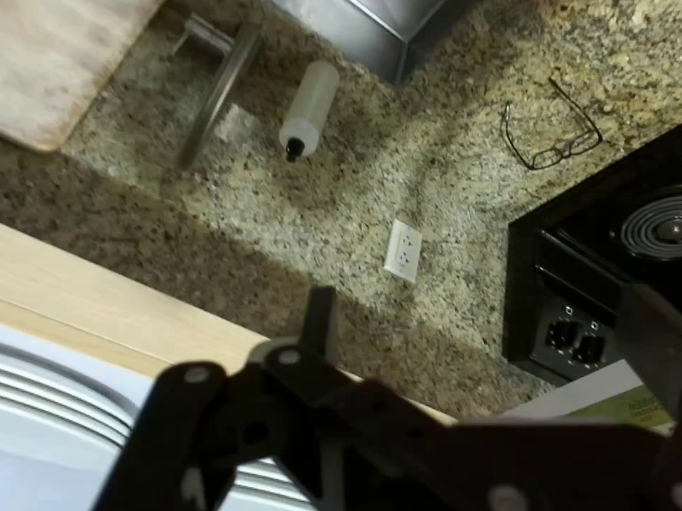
The camera is separated from the tabletop at column 634, row 57 by 75.6 centimetres.
Depth-wise, the surface at column 451, row 157 exceeds the surface at column 22, row 377 by 60.9 centimetres.
The picture puts the surface at column 459, row 415 at a depth of 87.4 centimetres.
